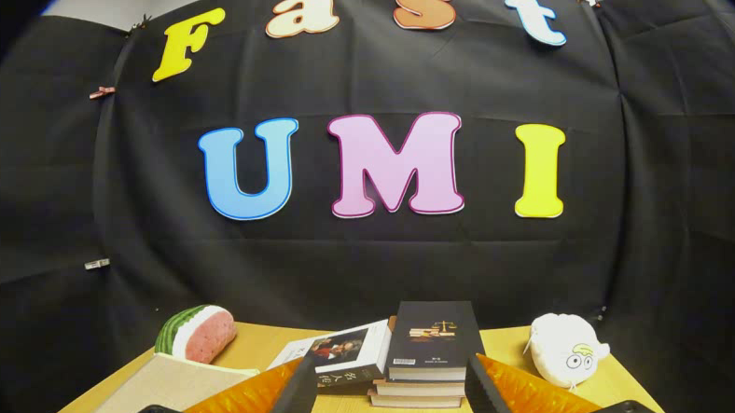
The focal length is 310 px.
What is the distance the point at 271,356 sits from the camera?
64.4 centimetres

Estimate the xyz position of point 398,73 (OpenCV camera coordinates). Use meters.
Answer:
(0.082, -0.454, 0.824)

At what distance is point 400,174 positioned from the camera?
849 millimetres

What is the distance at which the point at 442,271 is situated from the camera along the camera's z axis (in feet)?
2.852

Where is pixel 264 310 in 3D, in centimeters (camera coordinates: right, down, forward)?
(-34.5, 38.0, 90.7)

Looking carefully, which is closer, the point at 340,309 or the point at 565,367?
the point at 565,367

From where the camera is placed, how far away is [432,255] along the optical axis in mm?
866

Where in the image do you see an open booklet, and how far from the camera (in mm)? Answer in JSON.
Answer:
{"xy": [342, 350], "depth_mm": 524}

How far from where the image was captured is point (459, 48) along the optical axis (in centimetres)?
80.6

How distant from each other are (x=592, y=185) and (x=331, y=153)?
2.777 feet

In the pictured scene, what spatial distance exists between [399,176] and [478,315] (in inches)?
22.06

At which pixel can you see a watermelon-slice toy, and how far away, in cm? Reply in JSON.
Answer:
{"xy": [195, 332], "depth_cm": 56.2}

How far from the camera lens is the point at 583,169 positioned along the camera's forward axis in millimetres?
816

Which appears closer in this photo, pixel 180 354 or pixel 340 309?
pixel 180 354

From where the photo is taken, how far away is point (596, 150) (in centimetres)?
80.6

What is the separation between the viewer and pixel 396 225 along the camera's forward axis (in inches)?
34.01

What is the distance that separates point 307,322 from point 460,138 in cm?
79.9

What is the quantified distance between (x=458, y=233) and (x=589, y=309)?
2.116 feet

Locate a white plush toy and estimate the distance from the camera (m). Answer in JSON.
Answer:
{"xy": [566, 347], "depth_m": 0.419}

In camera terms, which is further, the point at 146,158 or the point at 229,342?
the point at 146,158
